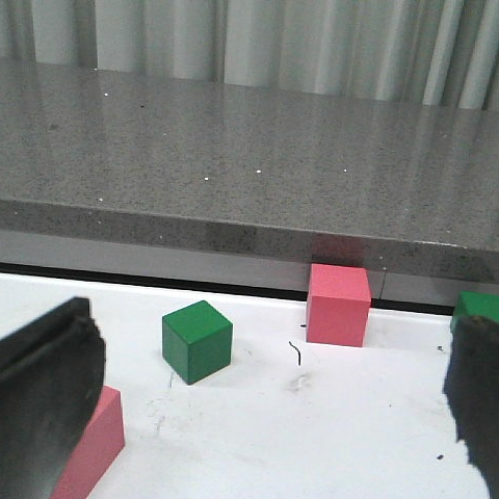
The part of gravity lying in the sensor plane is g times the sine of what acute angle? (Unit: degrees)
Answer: about 59°
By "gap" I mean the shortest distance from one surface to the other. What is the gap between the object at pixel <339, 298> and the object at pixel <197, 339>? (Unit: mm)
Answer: about 81 millimetres
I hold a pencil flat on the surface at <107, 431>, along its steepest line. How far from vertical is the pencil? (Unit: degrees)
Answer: about 1°
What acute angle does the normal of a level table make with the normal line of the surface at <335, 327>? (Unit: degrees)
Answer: about 89°
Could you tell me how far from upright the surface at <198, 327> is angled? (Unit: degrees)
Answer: about 89°
